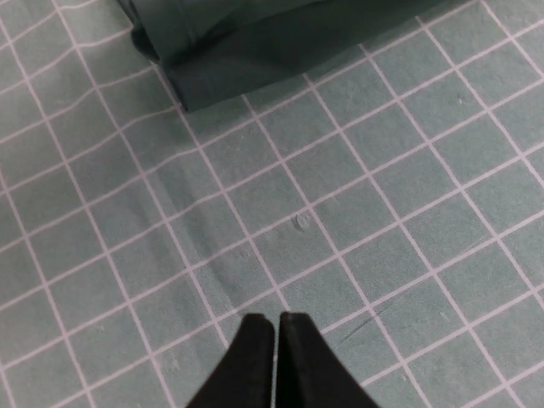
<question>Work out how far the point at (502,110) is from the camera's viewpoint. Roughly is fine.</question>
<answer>16 inches</answer>
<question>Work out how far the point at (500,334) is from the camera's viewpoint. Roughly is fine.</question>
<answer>14 inches</answer>
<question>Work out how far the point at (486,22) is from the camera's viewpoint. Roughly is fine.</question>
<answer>17 inches</answer>
